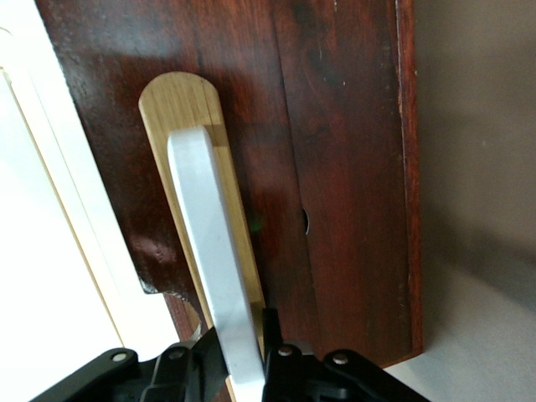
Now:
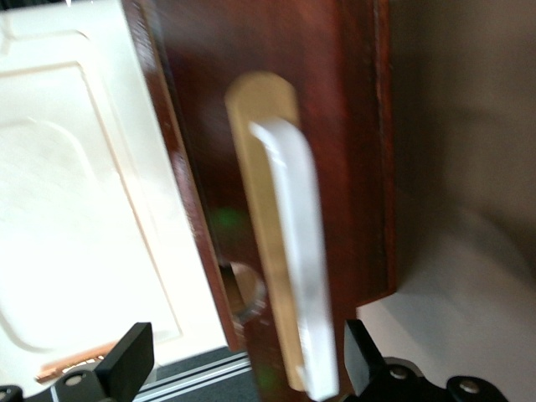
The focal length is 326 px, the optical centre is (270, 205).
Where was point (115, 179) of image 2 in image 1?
[59, 224]
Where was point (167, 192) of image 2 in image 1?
hidden
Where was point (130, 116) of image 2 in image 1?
[75, 144]
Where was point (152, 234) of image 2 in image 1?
[110, 292]
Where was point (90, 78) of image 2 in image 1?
[17, 94]
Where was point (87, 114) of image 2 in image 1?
[16, 141]
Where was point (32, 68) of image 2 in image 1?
out of view
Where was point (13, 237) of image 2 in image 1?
out of view
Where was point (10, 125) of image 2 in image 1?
out of view
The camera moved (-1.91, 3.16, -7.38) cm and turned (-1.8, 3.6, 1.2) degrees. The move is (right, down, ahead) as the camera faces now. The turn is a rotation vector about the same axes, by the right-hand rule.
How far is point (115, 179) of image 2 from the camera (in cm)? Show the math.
In image 1: (59, 224)
Lens distortion: small
With the camera's turn undone = (59, 224) rotated by (1.8, -3.6, -1.2) degrees = (29, 219)
Disparity in x = 29 - 115 = -86 px
Pixels from centre = 29 - 270 = -241 px
Depth = (focal length × move right - pixels from centre × move ahead) / disparity = (326 × (-1.91) - (-241) × (-7.38)) / (-86) = (-622.66 - 1778.58) / (-86) = -2401.24 / (-86) = 27.9 cm
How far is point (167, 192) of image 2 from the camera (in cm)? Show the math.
In image 1: hidden, so can't triangulate
Depth ≈ 29.3 cm
